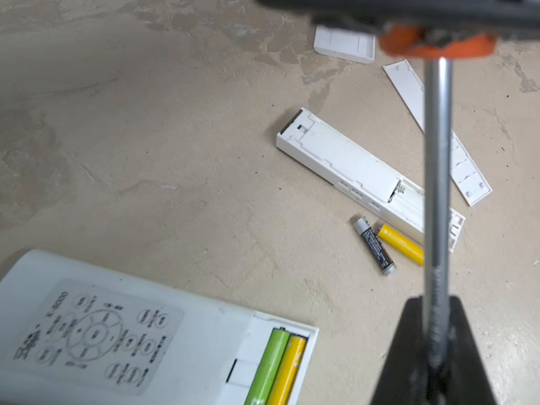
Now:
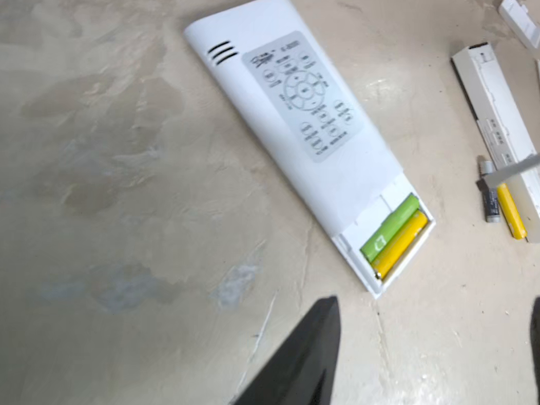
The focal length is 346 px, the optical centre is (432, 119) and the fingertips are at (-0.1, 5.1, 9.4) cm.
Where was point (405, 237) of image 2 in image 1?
[285, 376]
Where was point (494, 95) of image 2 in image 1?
[329, 159]
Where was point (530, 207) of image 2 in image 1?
[416, 232]
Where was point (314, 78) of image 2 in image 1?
[102, 313]
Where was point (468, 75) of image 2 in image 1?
[297, 154]
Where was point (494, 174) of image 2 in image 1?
[371, 227]
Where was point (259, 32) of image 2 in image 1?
[13, 320]
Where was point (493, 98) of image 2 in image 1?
[329, 163]
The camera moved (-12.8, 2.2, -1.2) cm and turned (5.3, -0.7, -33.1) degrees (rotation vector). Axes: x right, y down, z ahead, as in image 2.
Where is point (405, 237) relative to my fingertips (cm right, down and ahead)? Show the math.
Same point in image 1: (285, 376)
Lens distortion: small
Without the rotation = (285, 376) rotated by (-5.3, 0.7, 33.1) degrees = (149, 293)
Shift in x = 149 - 405 = -256 px
Pixels from centre = 149 - 432 = -283 px
Depth = (focal length * move right - pixels from centre * move ahead) / shift = (346 * (-12.8) - (-283) * (-1.2)) / (-256) = (-4428.8 - 339.6) / (-256) = -4768.4 / (-256) = 18.6 cm
Right of the camera ~ -1.5 cm
Down from the camera ~ 6.0 cm
Offset = (right, down, depth) - fingertips = (-1.5, 6.0, 18.6) - (-0.1, 5.1, 9.4) = (-1.4, 0.9, 9.2) cm
Between the fingers? no
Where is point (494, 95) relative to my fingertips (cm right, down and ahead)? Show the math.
Same point in image 1: (329, 159)
Lens distortion: small
Without the rotation = (329, 159) rotated by (-5.3, 0.7, 33.1) degrees = (319, 128)
Shift in x = 319 - 494 = -175 px
Pixels from centre = 319 - 432 = -113 px
Depth = (focal length * move right - pixels from centre * move ahead) / shift = (346 * (-12.8) - (-113) * (-1.2)) / (-175) = (-4428.8 - 135.6) / (-175) = -4564.4 / (-175) = 26.1 cm
Right of the camera = (x - centre x) * depth / focal length = (494 - 432) * 26.1 / 346 = 4.7 cm
Down from the camera = (y - centre y) * depth / focal length = (95 - 119) * 26.1 / 346 = -1.8 cm
Offset = (right, down, depth) - fingertips = (4.7, -1.8, 26.1) - (-0.1, 5.1, 9.4) = (4.8, -6.9, 16.7) cm
Between the fingers? no
